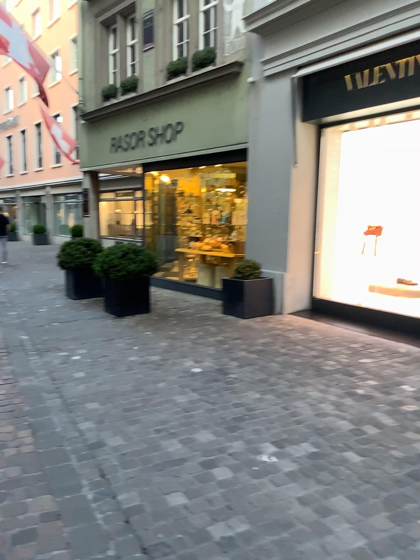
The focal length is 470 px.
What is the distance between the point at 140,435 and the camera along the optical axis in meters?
2.85

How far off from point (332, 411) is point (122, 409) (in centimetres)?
145

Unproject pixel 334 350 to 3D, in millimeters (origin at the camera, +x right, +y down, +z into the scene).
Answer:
(1224, 743, 4547)

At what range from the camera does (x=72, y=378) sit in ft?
12.6

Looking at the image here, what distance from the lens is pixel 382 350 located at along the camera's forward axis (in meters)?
4.53

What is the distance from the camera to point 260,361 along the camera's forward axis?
14.1 feet

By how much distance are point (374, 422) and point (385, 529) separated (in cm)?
109

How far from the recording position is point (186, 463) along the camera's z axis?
2.52 m

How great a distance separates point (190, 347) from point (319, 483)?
98.8 inches

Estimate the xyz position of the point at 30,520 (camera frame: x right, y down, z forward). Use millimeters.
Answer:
(-775, 1072, 2025)

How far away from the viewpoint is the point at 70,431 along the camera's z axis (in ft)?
9.51

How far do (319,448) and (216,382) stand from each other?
1.23 metres

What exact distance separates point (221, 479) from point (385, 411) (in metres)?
1.40

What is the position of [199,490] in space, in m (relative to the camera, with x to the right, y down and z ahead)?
(-0.05, 1.05, 2.27)

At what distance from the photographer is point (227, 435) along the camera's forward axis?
9.36 feet

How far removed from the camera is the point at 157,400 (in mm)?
3395

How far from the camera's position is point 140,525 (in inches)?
79.5
